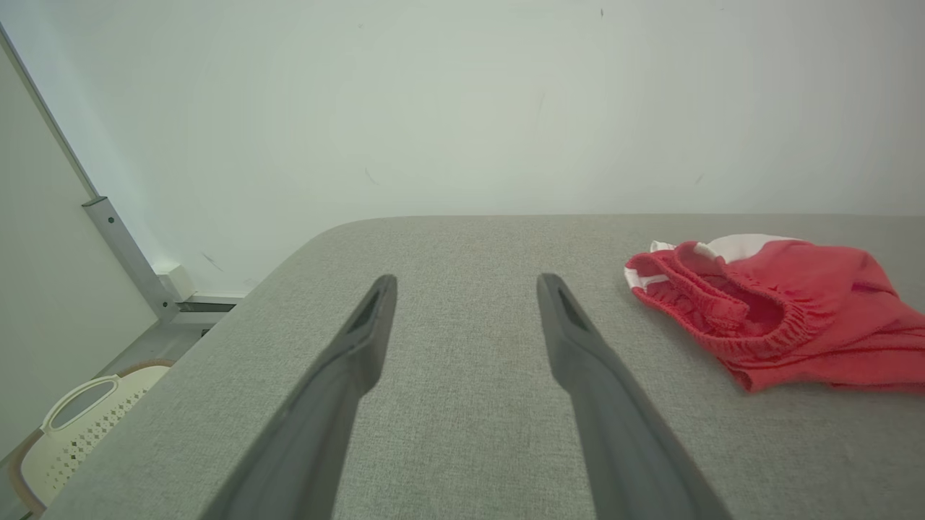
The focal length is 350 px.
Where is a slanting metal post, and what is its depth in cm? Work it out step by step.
Location: (97, 208)
Endpoints: (93, 199), (171, 318)
Size in the image = √((171 - 93)² + (318 - 199)²) = 142 px
Physical size ≈ 30.3 cm
Distance = focal length · physical size / size in the image = 350 · 30.3 / 142 = 74.7 cm
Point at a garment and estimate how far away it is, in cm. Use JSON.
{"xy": [788, 304], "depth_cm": 20.6}
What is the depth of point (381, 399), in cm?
25.0
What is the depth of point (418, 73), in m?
0.573
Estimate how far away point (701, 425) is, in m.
0.209
